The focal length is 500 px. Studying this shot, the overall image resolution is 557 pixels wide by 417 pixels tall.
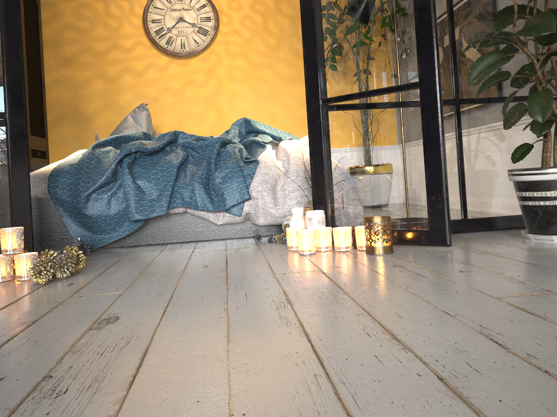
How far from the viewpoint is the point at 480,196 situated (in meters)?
2.44

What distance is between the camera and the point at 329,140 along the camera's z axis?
7.50 ft

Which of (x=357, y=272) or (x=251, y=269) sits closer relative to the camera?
(x=357, y=272)

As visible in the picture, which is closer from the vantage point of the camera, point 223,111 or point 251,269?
point 251,269

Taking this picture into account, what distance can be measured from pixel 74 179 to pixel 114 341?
1.78 m

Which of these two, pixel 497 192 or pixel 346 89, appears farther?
pixel 497 192

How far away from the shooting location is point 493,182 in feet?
8.01

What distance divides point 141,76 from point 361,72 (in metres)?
3.22

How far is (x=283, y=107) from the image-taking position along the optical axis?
16.3 ft

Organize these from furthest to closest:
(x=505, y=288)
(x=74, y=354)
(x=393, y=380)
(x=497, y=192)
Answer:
(x=497, y=192)
(x=505, y=288)
(x=74, y=354)
(x=393, y=380)

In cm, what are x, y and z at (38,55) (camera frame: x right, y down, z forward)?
(-221, -141, 455)

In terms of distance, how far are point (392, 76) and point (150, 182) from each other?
1359 millimetres

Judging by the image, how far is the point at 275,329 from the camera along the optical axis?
1069 millimetres

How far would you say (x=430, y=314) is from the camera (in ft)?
3.63

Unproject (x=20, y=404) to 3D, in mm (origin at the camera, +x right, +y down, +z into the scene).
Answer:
(-390, 296, 787)

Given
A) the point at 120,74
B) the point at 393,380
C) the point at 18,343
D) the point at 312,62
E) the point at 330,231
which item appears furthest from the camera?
the point at 120,74

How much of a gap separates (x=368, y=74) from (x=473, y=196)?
2.70ft

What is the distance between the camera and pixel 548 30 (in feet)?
5.30

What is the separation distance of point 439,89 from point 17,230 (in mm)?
1671

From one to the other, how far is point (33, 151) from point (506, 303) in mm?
4221

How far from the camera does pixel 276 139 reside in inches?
123

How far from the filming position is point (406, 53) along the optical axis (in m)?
2.01

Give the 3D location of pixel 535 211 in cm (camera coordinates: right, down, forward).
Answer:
(103, 1, 200)
